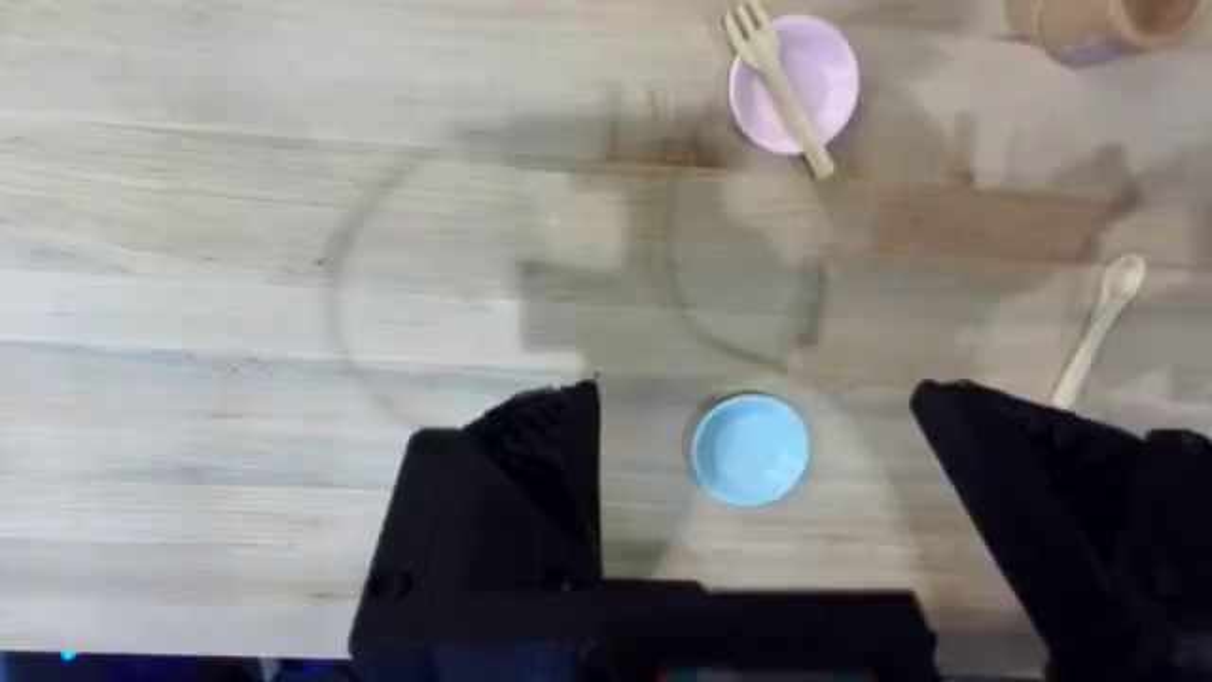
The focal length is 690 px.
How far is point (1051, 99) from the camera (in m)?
0.434
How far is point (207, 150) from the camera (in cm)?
42.0
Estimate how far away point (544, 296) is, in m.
0.447
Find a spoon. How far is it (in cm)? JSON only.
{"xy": [1125, 271], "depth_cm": 45.8}
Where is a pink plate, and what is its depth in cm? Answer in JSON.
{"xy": [815, 48], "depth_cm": 41.5}
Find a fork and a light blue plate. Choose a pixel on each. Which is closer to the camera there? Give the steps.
Fork: pixel (750, 31), depth ~ 41.0 cm
Light blue plate: pixel (750, 444), depth ~ 47.0 cm
Compare the depths: 41.0 < 47.0
Closer: fork
